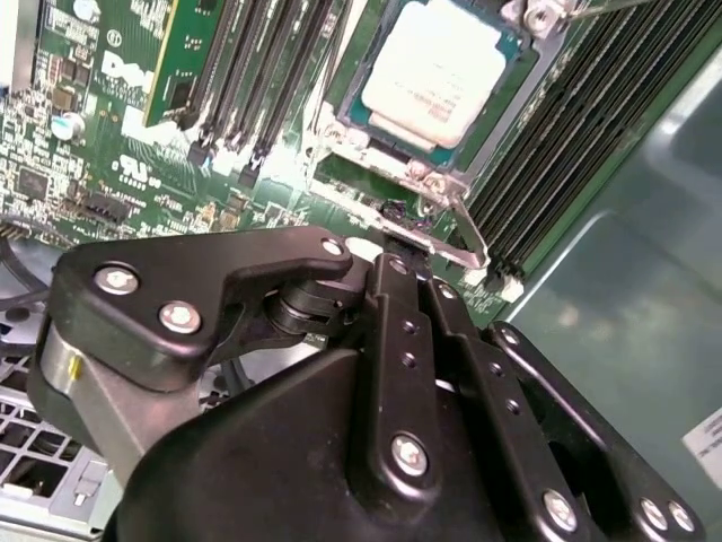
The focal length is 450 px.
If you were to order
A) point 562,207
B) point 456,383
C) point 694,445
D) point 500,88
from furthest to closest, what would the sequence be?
point 562,207
point 500,88
point 694,445
point 456,383

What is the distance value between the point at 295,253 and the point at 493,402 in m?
0.054

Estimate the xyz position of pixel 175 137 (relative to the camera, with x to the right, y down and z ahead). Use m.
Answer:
(-0.075, -0.053, 0.181)

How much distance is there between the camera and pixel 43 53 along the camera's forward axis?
6.50 inches

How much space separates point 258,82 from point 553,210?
0.440 feet

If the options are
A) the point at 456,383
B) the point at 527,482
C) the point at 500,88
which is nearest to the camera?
the point at 527,482

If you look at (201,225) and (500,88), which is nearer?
(500,88)

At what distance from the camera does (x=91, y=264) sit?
71mm

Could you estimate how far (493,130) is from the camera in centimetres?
17.9

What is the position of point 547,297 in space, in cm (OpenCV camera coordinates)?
(8.6, 1.3, 20.3)

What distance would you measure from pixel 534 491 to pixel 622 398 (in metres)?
0.104

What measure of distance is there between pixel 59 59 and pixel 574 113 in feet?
0.652

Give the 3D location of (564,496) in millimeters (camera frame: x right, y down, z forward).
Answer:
(31, 35, 68)

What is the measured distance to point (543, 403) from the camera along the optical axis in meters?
0.105

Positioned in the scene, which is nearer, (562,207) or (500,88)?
(500,88)

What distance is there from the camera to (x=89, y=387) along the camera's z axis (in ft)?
0.225

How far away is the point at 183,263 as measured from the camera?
82 millimetres

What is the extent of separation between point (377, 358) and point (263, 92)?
12.9cm

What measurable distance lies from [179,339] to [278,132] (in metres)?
0.131

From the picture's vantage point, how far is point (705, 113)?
0.165m

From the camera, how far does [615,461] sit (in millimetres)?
87

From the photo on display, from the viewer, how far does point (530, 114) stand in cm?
17.7

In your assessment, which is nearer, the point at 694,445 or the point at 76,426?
the point at 76,426
